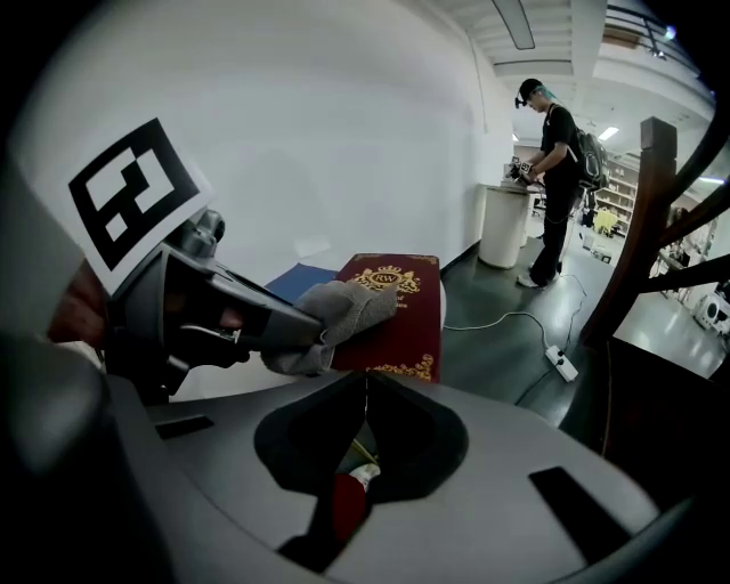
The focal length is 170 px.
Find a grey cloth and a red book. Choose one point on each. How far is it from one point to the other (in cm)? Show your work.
Grey cloth: at (346, 307), depth ≈ 16.3 cm
Red book: at (404, 346), depth ≈ 14.7 cm
Difference across the image ≈ 6.3 cm
Depth difference = 16.3 − 14.7 = 1.6 cm
Total distance = √(difference across the image² + depth difference²) = √(6.3² + 1.6²) = 6.5 cm
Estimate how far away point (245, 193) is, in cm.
42.9
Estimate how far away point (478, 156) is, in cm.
123.6
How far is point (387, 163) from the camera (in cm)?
70.7
